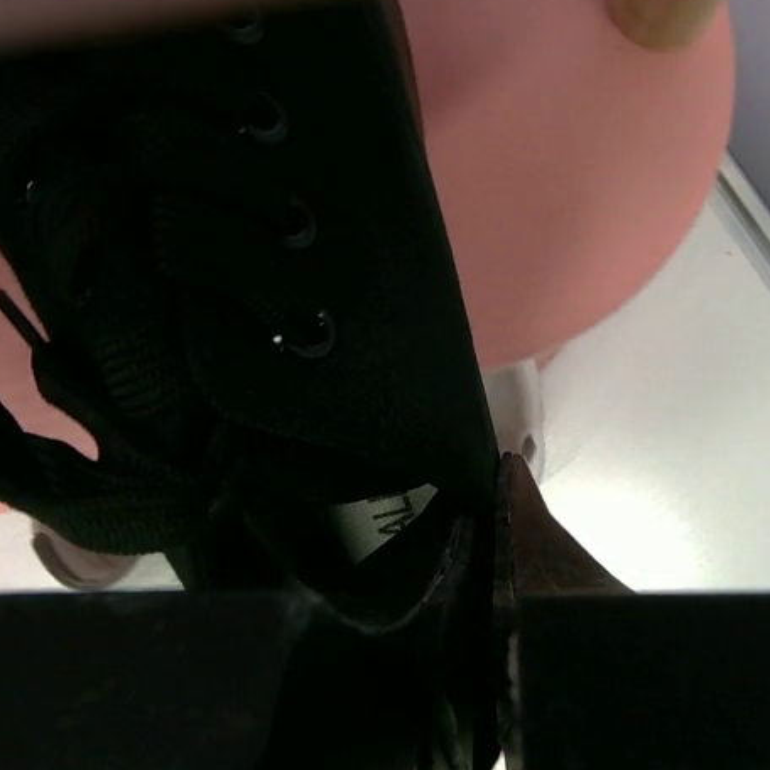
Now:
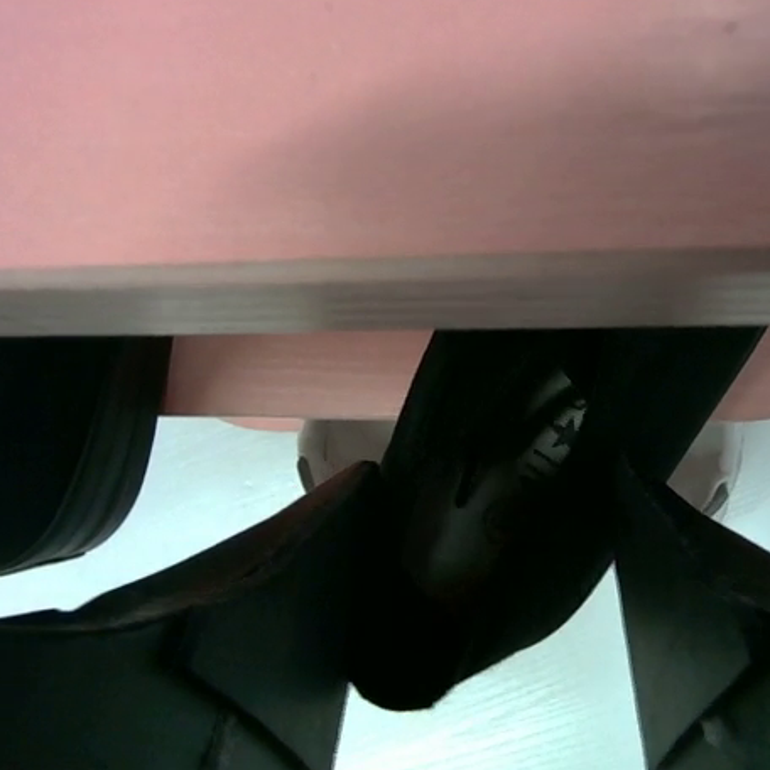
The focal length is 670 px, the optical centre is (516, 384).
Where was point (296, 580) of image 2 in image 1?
on the gripper
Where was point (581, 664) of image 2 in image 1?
hidden
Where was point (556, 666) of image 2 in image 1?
hidden
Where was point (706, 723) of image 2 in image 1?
on the gripper
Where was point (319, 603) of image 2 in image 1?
on the gripper
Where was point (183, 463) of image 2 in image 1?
out of view
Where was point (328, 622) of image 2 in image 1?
on the gripper
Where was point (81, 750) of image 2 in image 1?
on the gripper
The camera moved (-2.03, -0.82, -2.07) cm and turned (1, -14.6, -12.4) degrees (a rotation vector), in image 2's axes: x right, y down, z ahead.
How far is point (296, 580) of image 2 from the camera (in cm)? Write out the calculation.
Same point in image 1: it moves with the camera, so can't triangulate
Estimated depth ≈ 9.1 cm
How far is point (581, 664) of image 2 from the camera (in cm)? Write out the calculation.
Same point in image 1: hidden, so can't triangulate
Estimated depth ≈ 37.1 cm
